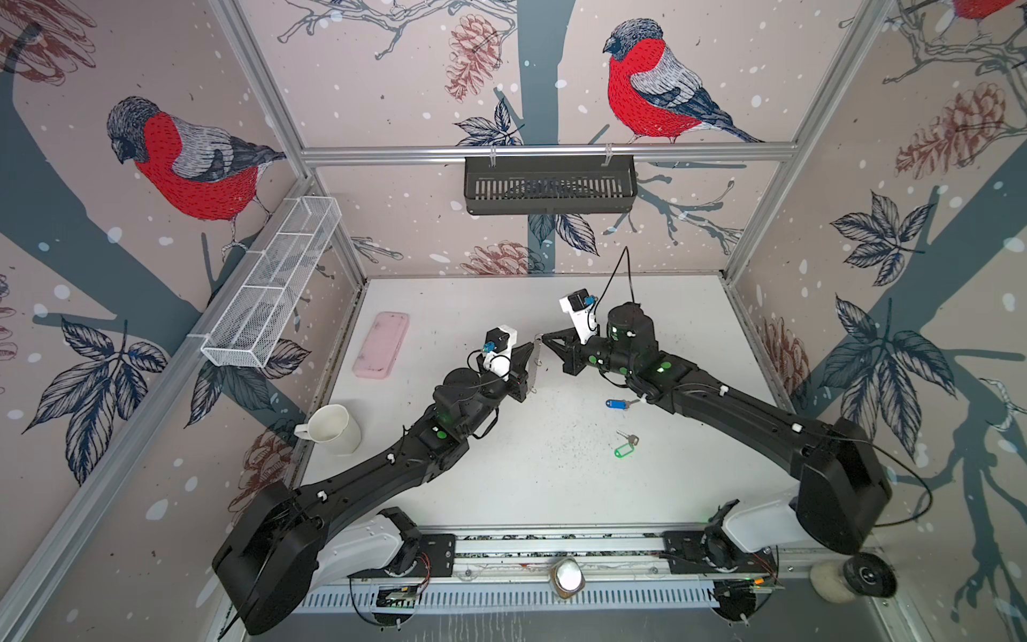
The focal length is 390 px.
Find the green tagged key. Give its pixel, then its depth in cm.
(624, 450), 88.3 cm
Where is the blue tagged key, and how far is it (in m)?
(622, 405), 0.952 m
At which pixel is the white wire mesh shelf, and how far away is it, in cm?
(290, 251), 87.9 cm
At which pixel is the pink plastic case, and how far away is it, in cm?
(376, 358), 103.0 cm
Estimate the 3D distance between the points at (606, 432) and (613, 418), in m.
0.04
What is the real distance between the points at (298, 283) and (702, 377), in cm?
78.6
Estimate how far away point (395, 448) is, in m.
0.56
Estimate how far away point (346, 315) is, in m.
1.24
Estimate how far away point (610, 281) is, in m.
0.68
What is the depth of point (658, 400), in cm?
60.1
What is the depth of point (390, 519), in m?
0.66
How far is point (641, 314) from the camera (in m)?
0.62
